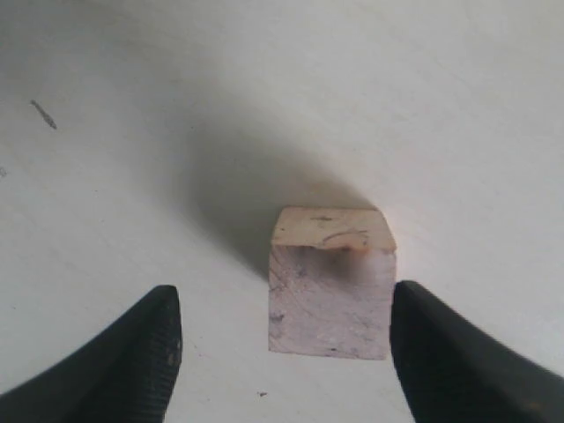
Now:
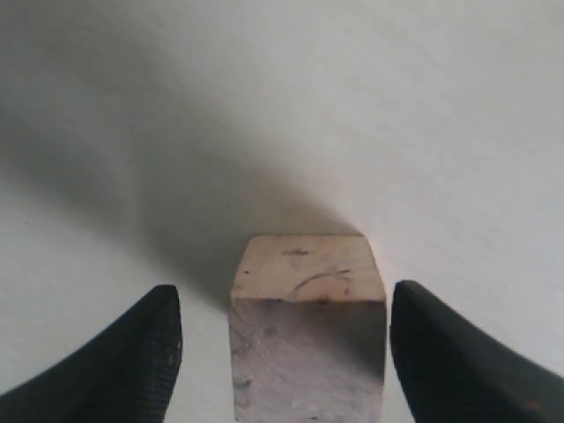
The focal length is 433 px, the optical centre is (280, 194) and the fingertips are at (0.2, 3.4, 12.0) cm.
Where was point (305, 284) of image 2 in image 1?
[331, 238]
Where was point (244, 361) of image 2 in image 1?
[279, 298]
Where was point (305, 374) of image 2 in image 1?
[328, 311]
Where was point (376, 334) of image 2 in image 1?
[388, 277]
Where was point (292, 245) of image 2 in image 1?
[318, 214]
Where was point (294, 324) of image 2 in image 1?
[321, 268]
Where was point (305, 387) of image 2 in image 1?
[328, 321]
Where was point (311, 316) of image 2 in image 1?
[335, 263]
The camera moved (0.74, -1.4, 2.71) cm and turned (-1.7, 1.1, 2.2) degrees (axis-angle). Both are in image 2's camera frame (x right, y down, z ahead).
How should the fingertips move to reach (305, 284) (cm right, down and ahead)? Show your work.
In image 1: (331, 238)
Lens distortion: small
Without the rotation = (331, 238) rotated by (1.7, -1.1, -2.2) degrees = (324, 223)
Shift in y = 223 − 284 = -61 px
Pixels from centre = 223 − 194 = 29 px
Depth = (focal length × move down − pixels from centre × move ahead) / shift = (433 × (-1.4) − 29 × 2.71) / (-61) = (-606.2 − 78.59) / (-61) = -684.79 / (-61) = 11.2 cm
Right of the camera = (x − centre x) × depth / focal length = (305 − 280) × 11.2 / 433 = 0.6 cm
Down from the camera = (y − centre y) × depth / focal length = (284 − 194) × 11.2 / 433 = 2.3 cm
From the fingertips = (right, down, depth) − fingertips = (0.6, 2.3, 11.2) − (0.2, 3.4, 12.0) = (0.4, -1.1, -0.8) cm
Between the fingers? maybe
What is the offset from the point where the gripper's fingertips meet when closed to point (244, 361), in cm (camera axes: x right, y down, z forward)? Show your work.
In image 1: (279, 298)
Lens distortion: small
Without the rotation = (279, 298) rotated by (1.7, -1.1, -2.2) degrees = (274, 285)
Shift in y = 285 − 361 = -76 px
Pixels from centre = 285 − 194 = 91 px
Depth = (focal length × move down − pixels from centre × move ahead) / shift = (433 × (-1.4) − 91 × 2.71) / (-76) = (-606.2 − 246.61) / (-76) = -852.81 / (-76) = 11.2 cm
Right of the camera = (x − centre x) × depth / focal length = (244 − 280) × 11.2 / 433 = -0.9 cm
Down from the camera = (y − centre y) × depth / focal length = (361 − 194) × 11.2 / 433 = 4.3 cm
From the fingertips = (right, down, depth) − fingertips = (-0.9, 4.3, 11.2) − (0.2, 3.4, 12.0) = (-1.1, 0.9, -0.8) cm
Between the fingers? yes
